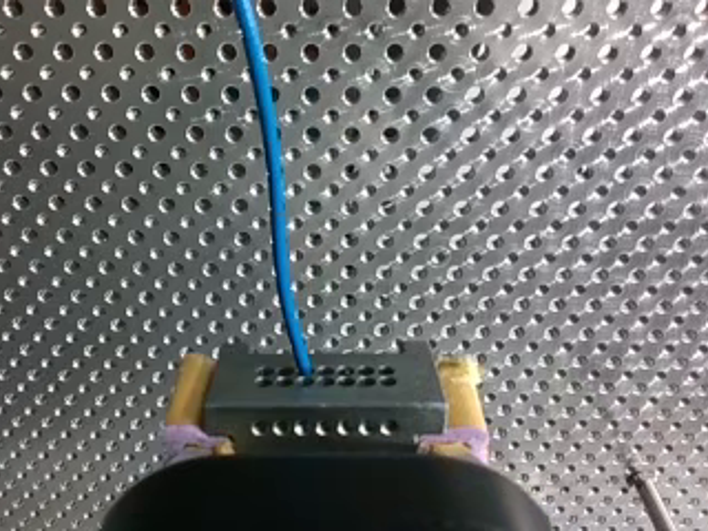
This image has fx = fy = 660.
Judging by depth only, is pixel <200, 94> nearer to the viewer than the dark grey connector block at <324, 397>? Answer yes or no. No
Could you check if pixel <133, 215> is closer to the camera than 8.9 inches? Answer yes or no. No
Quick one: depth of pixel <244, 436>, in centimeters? 11.3 centimeters
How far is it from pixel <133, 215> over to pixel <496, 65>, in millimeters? 205 millimeters
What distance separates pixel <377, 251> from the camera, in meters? 0.375 meters
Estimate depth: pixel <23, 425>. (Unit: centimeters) 43.9 centimeters
